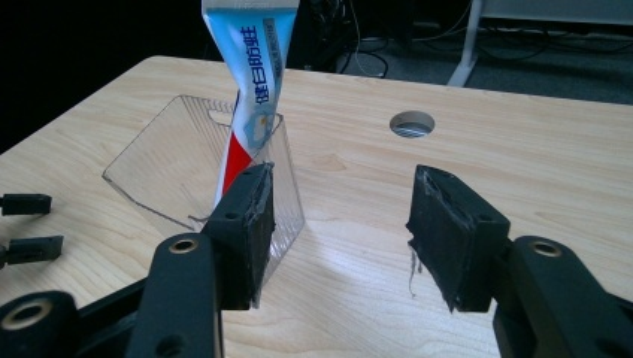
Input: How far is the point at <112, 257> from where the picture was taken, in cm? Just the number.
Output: 31.2
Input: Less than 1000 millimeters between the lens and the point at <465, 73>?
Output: No.
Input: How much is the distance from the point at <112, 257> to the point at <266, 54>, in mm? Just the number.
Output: 257
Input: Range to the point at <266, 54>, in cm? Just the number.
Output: 18.8
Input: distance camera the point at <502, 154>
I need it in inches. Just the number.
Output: 12.5
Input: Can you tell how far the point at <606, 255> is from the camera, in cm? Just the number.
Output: 23.5
